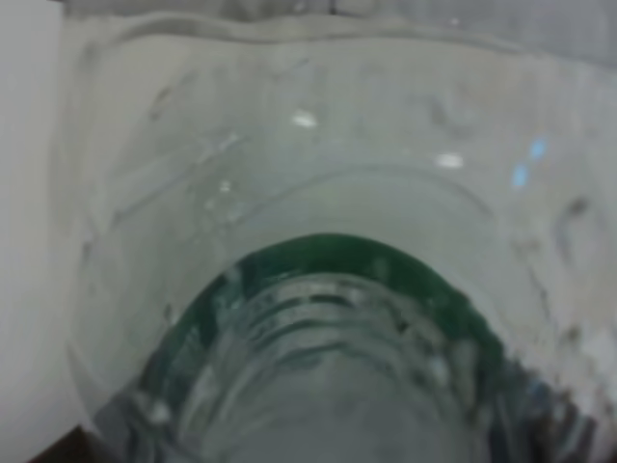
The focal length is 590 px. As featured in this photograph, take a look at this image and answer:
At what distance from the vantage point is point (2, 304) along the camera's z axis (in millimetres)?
184

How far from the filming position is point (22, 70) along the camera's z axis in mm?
239

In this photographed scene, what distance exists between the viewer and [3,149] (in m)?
0.216

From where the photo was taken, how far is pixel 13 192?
207mm

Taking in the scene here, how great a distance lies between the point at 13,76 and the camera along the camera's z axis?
0.775 ft

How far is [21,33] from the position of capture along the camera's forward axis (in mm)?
251

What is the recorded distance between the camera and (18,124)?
0.223 m

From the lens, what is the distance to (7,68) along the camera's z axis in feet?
0.781
